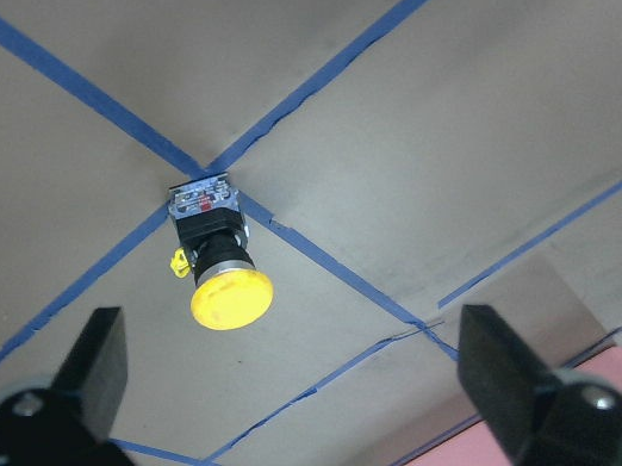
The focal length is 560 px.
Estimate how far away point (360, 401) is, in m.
0.506
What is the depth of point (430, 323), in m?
0.441
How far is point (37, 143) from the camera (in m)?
0.251
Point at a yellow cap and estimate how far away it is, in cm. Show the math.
Location: (231, 299)
Edges: (195, 318), (269, 280)
Apparent size = sqrt((269 - 195)^2 + (318 - 280)^2) = 83 px
Real size: about 3.5 cm
Distance from the camera = focal length * real size / apparent size = 560 * 3.5 / 83 = 23.6 cm
